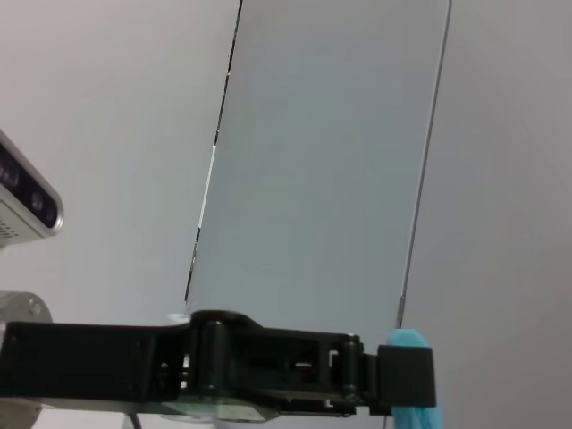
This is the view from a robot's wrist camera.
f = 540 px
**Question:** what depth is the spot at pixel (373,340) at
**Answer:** roughly 21.5 in

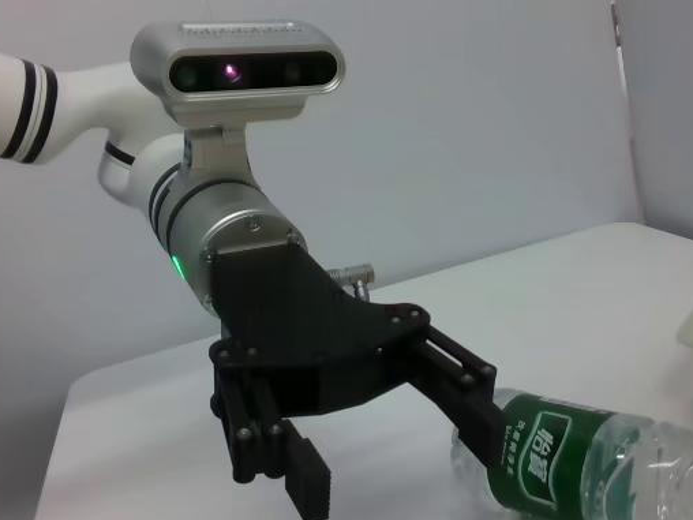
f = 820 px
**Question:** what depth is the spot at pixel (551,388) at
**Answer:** roughly 22.1 in

